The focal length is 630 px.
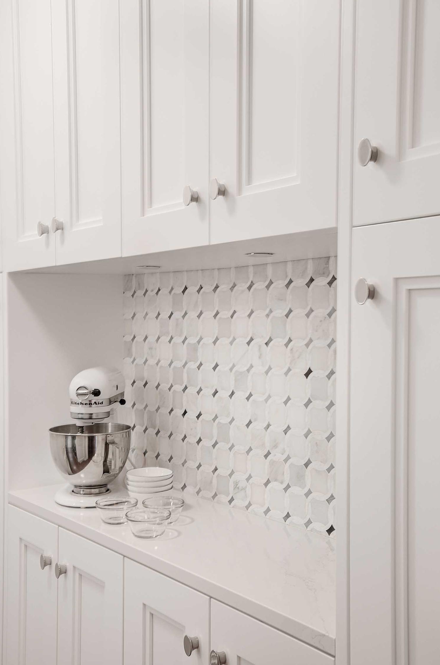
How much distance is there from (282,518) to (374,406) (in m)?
0.78

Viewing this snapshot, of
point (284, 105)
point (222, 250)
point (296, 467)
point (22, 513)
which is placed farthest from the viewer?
point (22, 513)

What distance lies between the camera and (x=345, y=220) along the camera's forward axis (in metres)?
0.96

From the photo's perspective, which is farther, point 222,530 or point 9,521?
point 9,521

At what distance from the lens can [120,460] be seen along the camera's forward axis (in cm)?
184

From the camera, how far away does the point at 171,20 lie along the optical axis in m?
1.31

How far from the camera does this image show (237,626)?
116 centimetres

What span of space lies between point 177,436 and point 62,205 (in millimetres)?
761

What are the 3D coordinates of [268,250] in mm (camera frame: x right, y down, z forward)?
(103, -173, 1335)

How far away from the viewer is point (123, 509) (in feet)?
5.36

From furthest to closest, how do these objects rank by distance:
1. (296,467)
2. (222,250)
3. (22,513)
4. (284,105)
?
1. (22,513)
2. (296,467)
3. (222,250)
4. (284,105)

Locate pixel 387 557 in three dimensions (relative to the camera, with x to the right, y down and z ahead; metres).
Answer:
(0.24, 0.32, 0.90)

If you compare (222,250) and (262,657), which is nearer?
(262,657)

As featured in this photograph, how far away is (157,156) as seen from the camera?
1378 millimetres

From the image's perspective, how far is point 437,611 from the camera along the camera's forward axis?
848mm

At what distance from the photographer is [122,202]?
1469 mm

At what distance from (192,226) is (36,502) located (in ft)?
3.31

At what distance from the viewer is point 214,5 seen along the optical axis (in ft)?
3.94

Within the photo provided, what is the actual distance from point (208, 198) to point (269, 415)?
0.64 metres

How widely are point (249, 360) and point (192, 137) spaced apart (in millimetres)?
643

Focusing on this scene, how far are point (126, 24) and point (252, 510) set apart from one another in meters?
1.23

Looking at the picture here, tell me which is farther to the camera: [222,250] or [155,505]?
[155,505]

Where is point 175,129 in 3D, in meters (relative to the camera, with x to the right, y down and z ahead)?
(-0.09, -0.43, 1.32)
